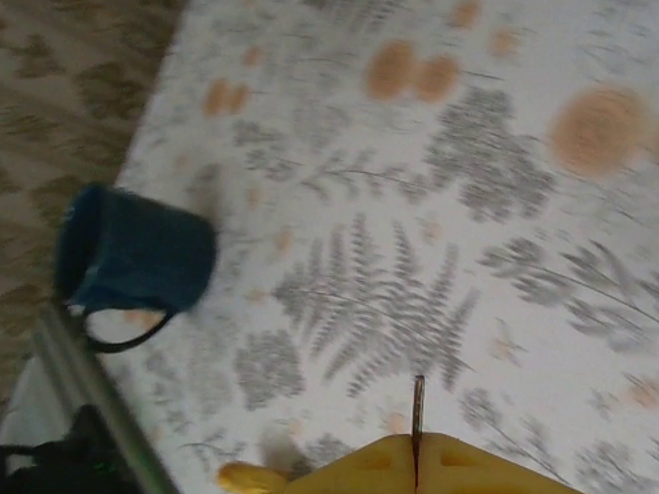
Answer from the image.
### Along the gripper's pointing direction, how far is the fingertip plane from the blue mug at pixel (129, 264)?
~24.7 cm

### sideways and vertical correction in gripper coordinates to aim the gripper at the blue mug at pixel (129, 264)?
left 18.7 cm / down 7.6 cm

